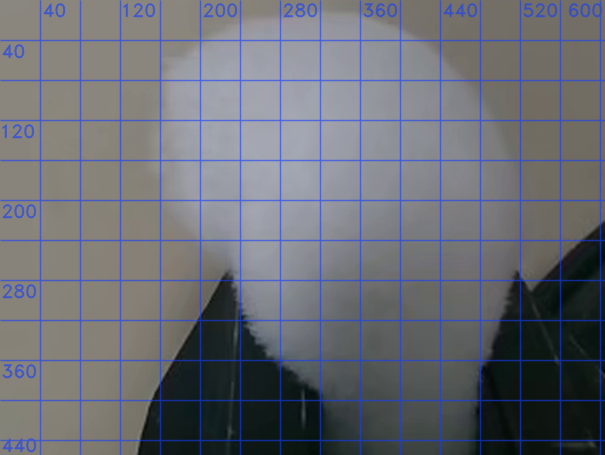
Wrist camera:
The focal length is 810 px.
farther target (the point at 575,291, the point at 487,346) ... the point at 575,291
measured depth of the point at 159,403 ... 6.2 cm
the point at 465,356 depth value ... 6.4 cm
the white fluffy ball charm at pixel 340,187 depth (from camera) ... 6.2 cm
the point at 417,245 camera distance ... 6.2 cm
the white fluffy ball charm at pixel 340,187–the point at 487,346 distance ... 1.8 cm
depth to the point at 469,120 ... 6.6 cm
